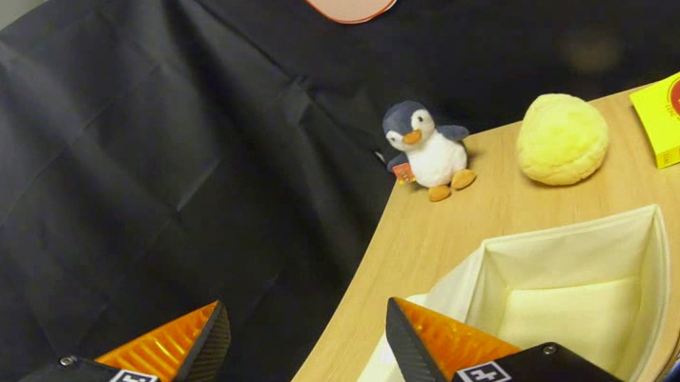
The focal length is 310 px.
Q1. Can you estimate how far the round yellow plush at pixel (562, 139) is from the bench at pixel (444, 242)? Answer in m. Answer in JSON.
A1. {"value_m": 0.290}

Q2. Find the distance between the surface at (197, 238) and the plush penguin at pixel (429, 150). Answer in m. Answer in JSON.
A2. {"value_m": 0.606}

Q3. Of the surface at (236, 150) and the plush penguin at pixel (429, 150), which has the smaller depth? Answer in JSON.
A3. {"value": "plush penguin at pixel (429, 150)"}

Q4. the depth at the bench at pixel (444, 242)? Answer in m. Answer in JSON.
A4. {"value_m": 0.544}

